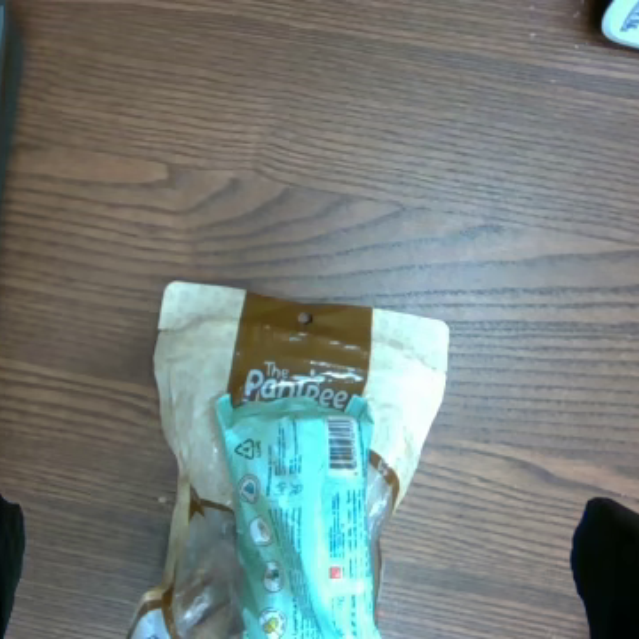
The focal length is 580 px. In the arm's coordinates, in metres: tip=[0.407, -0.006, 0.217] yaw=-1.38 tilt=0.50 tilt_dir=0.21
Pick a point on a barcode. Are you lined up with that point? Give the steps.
Barcode: pixel (343, 425)
Going straight down, the gripper lands at: (291, 407)
Offset right in the image ≈ 0.025 m
Offset up in the image ≈ -0.008 m
Image right, in the arm's axes = (cos(yaw), sin(yaw)) = (cos(-1.38), sin(-1.38)) = (0.190, -0.982)
Image up, in the arm's axes = (-sin(yaw), cos(yaw)) = (0.982, 0.190)
Move = offset right * image right + offset up * image up = 0.025 * (0.190, -0.982) + (-0.008) * (0.982, 0.190) = (-0.003, -0.026) m
New position = tip + move = (0.407, -0.006) + (-0.003, -0.026) = (0.404, -0.032) m
Length of the move = sqrt((-0.003)^2 + (-0.026)^2) = 0.026 m
Lined up (within 0.02 m)? 0.026 >= 0.02, so no
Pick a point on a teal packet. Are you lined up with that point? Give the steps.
Teal packet: pixel (295, 441)
Going straight down, the gripper lands at: (291, 407)
Offset right in the image ≈ 0.001 m
Offset up in the image ≈ -0.015 m
Image right, in the arm's axes = (cos(yaw), sin(yaw)) = (cos(-1.38), sin(-1.38)) = (0.190, -0.982)
Image up, in the arm's axes = (-sin(yaw), cos(yaw)) = (0.982, 0.190)
Move = offset right * image right + offset up * image up = 0.001 * (0.190, -0.982) + (-0.015) * (0.982, 0.190) = (-0.015, -0.004) m
New position = tip + move = (0.407, -0.006) + (-0.015, -0.004) = (0.392, -0.010) m
Length of the move = sqrt((-0.015)^2 + (-0.004)^2) = 0.016 m
Lined up (within 0.02 m)? 0.016 < 0.02, so yes
